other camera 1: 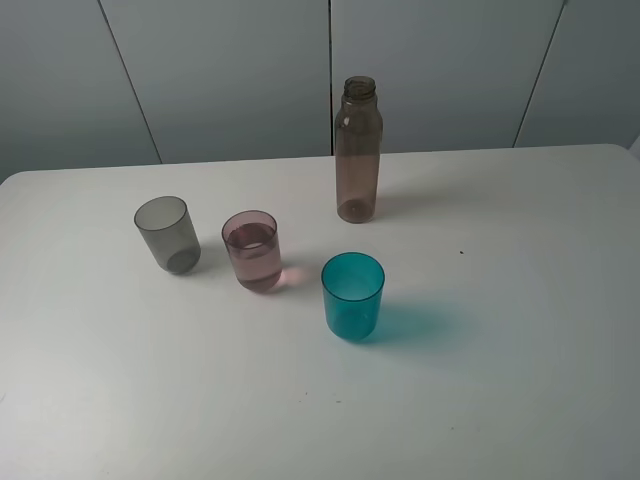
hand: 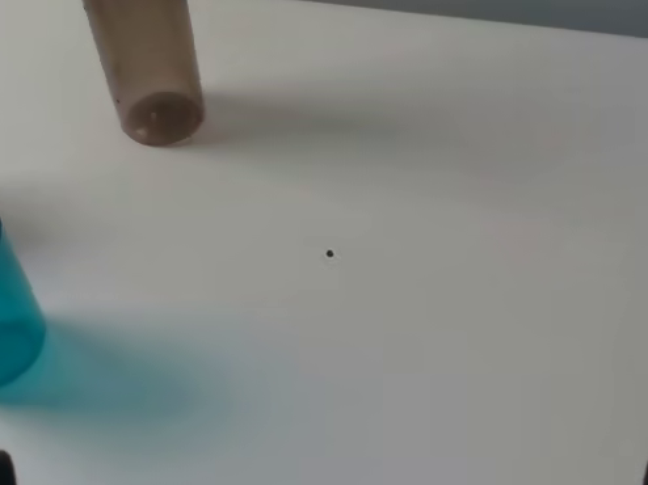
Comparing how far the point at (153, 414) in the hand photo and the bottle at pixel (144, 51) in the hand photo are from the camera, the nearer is the point at (153, 414) in the hand photo.
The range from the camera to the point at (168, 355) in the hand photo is 44 centimeters.
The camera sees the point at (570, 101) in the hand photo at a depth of 59 centimeters.
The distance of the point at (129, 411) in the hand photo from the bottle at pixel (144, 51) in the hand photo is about 23 centimeters.
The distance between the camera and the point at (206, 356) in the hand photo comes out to 44 centimeters.
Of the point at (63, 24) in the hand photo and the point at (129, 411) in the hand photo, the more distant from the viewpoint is the point at (63, 24) in the hand photo.
